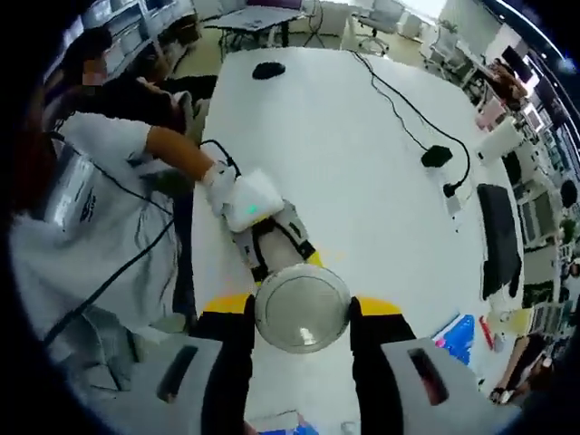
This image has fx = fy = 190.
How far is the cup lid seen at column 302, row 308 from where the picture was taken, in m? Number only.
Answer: 0.09
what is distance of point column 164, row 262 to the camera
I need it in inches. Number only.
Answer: 15
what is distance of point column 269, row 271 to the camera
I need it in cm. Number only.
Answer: 32
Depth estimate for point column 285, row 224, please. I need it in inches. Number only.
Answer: 11
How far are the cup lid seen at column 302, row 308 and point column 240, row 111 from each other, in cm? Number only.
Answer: 45
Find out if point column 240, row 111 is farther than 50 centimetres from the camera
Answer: No
